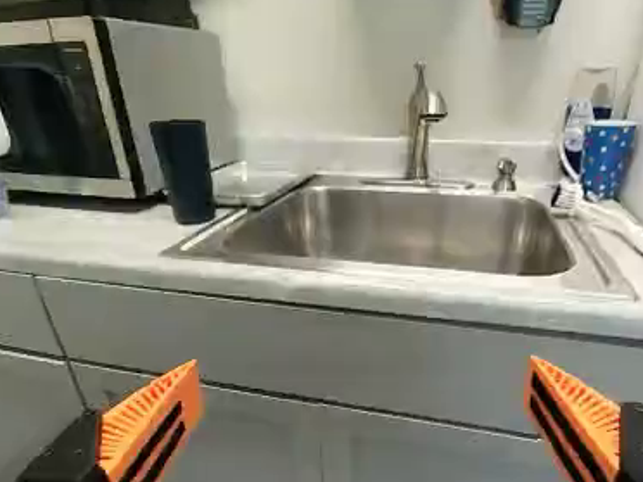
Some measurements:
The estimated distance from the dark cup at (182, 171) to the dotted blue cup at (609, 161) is 0.774 m.
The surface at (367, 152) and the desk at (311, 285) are 0.609 m apart.
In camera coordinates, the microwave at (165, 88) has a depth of 0.867 m.
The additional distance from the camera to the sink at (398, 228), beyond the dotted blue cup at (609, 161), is 0.196 m.
